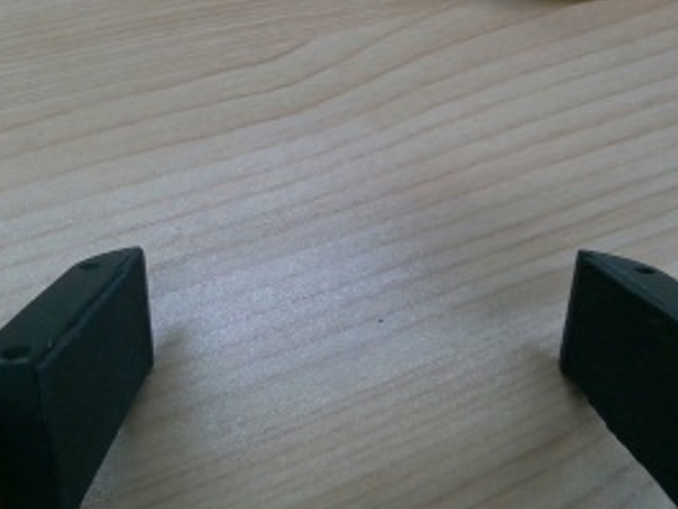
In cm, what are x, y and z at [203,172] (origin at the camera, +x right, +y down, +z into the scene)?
(-3.0, -1.8, 12.1)

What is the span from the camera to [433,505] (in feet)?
0.30

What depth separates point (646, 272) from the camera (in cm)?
8.4

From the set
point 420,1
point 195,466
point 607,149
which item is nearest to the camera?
point 195,466

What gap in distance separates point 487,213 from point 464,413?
43mm

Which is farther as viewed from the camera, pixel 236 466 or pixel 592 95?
pixel 592 95

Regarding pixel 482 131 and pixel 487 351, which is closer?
pixel 487 351

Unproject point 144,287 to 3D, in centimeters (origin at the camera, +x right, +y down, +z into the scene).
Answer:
(-3.0, 0.5, 8.4)

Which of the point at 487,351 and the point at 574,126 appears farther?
the point at 574,126

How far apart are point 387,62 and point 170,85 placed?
0.177 ft

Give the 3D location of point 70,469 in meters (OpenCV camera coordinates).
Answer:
(-0.032, 0.025, 0.063)

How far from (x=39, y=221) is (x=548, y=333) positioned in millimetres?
105

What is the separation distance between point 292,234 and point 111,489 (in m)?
0.06

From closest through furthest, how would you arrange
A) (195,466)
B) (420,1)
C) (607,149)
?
(195,466), (607,149), (420,1)

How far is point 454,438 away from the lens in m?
0.10

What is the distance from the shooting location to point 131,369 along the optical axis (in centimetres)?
7.9

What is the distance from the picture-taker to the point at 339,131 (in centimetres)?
12.8

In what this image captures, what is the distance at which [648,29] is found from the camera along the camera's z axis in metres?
0.15

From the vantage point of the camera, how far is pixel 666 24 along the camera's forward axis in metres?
0.15

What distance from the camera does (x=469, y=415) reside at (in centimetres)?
10.0

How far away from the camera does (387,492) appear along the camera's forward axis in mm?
93

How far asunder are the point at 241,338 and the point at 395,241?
37 mm

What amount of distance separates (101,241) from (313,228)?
1.73 inches
